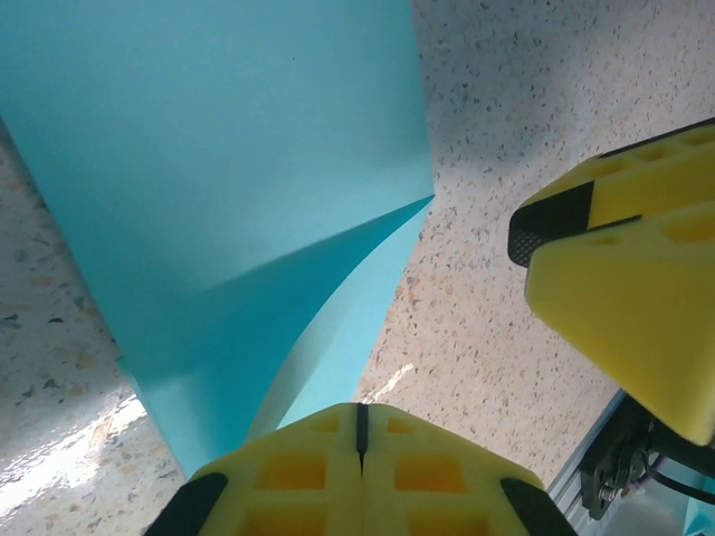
Ranking point [210, 356] and point [524, 158] by depth, the farther comes out as point [524, 158].
The depth of point [426, 457] is 7.0 centimeters.
The distance from the camera to point [507, 161] is 17.4 centimeters.
The distance from the camera to point [333, 59] is 11.6 centimeters.
The picture puts point [217, 316] at a depth of 11.1 centimeters.
From the look of it, point [535, 45] is 17.0 centimeters from the camera.
The distance separating point [333, 59] and point [426, 457] is roughly 10.0 centimeters.
